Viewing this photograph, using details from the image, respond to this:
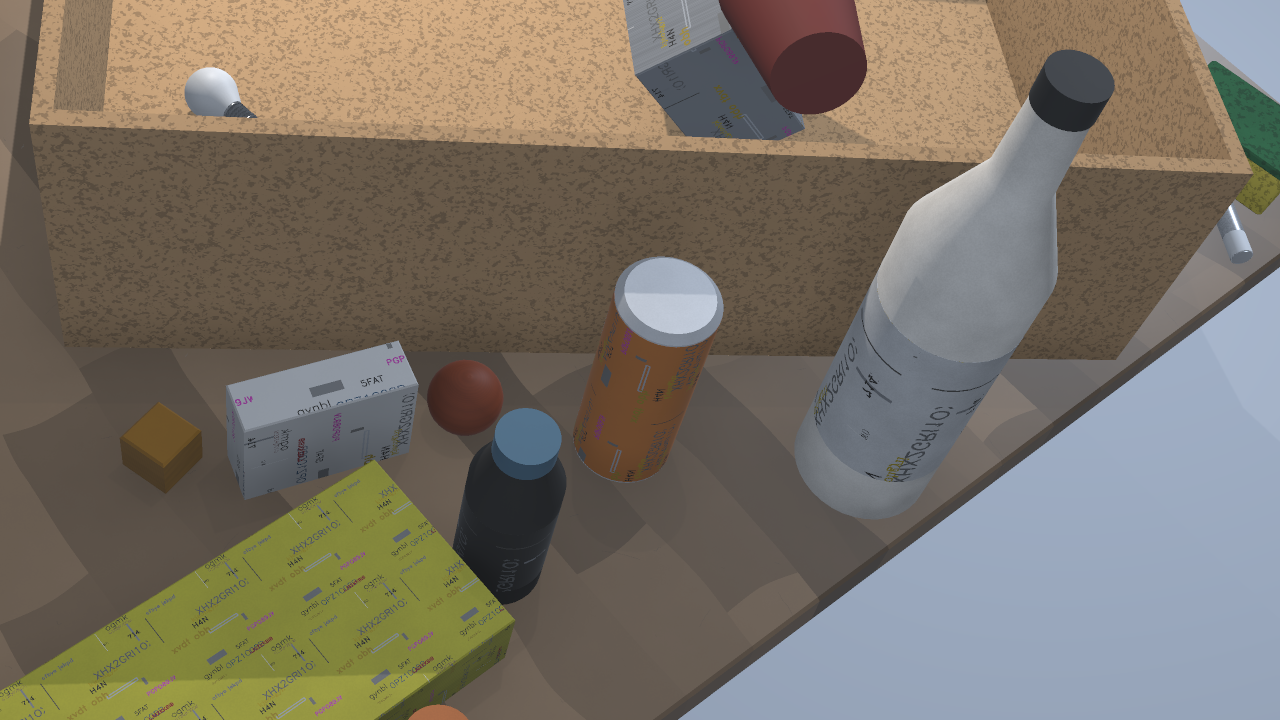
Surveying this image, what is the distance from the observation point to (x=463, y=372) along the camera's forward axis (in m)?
0.85

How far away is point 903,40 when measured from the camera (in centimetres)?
111.2

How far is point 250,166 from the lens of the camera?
0.76m

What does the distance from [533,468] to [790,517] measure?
7.96 inches

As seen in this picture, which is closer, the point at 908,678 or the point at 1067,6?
the point at 1067,6

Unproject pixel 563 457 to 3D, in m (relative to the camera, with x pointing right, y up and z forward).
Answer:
(-0.041, -0.052, 0.875)

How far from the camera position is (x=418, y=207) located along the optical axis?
2.614ft

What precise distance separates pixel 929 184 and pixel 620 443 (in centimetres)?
20.4

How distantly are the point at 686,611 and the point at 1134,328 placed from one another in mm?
328

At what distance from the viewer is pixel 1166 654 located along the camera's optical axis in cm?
194.2

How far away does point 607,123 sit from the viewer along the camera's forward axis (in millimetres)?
1016

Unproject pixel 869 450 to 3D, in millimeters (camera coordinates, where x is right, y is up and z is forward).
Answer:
(117, -46, 840)

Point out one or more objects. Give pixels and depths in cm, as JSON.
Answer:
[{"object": "can", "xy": [646, 367], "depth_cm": 78.4}, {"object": "bottle", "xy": [948, 306], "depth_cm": 74.2}]

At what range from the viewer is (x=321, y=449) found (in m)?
0.82

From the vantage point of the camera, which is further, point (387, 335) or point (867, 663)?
point (867, 663)

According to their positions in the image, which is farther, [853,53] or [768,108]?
[768,108]

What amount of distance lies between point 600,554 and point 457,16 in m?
0.39

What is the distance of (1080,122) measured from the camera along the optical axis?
0.67 m
